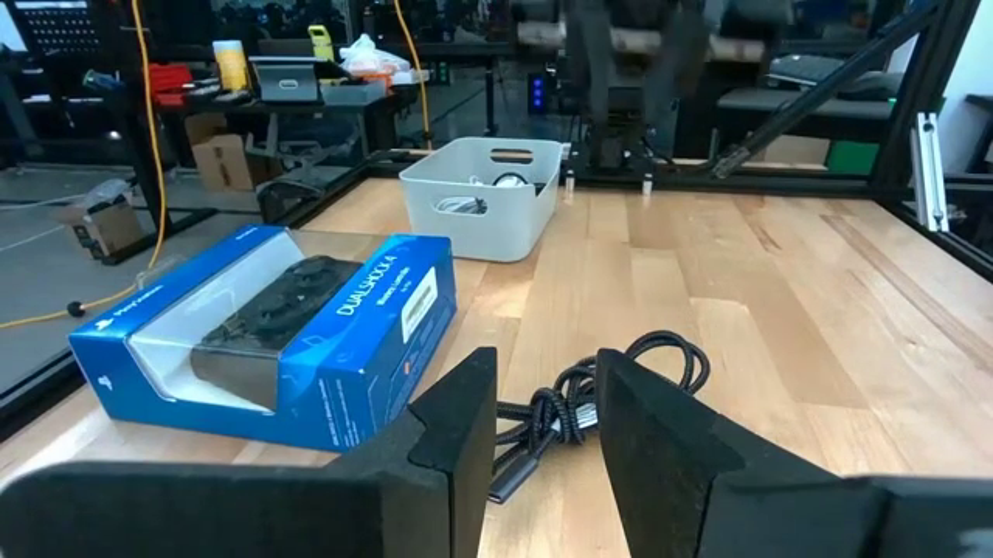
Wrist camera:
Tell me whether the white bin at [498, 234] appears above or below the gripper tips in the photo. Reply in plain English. The white bin at [498, 234] appears above the gripper tips in the photo.
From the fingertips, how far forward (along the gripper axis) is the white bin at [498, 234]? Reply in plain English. Counting only the direction the gripper points, the white bin at [498, 234] is ahead of the jaw tips by 39 cm.
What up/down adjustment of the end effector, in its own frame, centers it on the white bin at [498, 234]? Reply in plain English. In gripper coordinates, the vertical correction needed to align with the white bin at [498, 234] is 7 cm down.
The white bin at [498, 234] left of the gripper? Yep
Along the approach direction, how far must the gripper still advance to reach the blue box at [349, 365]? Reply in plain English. The approach depth from the fingertips to the blue box at [349, 365] is about 14 cm.
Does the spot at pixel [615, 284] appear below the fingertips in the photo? Nope.
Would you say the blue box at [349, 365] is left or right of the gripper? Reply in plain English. To bring the tool in line with the blue box at [349, 365], nudge it left.
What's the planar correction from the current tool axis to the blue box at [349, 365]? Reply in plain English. To center the blue box at [349, 365] on the tool axis, the gripper moves 9 cm left and 8 cm down.
